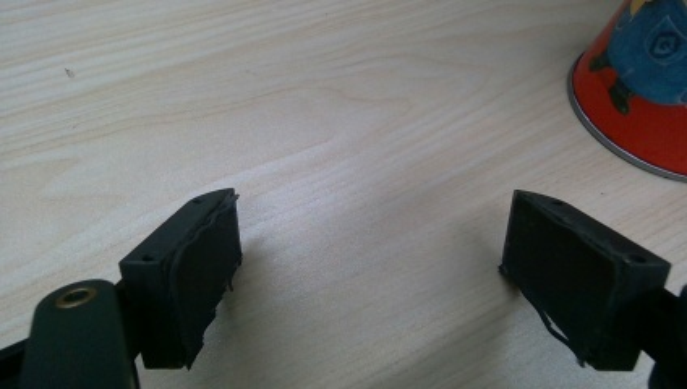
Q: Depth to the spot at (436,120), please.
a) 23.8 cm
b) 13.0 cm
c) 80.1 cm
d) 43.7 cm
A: b) 13.0 cm
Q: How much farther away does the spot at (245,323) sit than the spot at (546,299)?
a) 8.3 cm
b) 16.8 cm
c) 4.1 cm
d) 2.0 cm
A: d) 2.0 cm
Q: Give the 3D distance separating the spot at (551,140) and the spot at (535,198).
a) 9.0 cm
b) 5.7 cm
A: b) 5.7 cm
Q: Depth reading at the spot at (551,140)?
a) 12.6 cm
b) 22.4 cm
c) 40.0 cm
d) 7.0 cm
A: a) 12.6 cm
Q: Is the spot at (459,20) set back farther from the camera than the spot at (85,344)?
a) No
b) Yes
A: b) Yes
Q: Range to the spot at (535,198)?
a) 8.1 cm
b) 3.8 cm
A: a) 8.1 cm
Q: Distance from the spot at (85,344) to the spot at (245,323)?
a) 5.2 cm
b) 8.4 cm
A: a) 5.2 cm
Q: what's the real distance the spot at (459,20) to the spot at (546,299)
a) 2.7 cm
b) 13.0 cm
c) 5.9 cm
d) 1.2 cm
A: b) 13.0 cm
